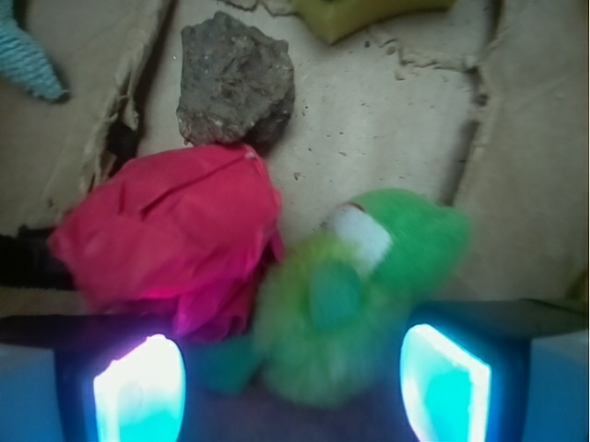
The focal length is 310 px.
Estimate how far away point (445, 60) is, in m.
0.100
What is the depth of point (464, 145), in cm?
10.2
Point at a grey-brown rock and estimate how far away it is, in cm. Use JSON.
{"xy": [235, 78], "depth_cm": 7.9}
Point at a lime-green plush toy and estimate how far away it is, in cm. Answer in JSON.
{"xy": [359, 285], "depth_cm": 7.2}
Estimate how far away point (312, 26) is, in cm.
9.8
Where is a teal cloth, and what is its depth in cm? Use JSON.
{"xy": [28, 55], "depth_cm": 8.5}
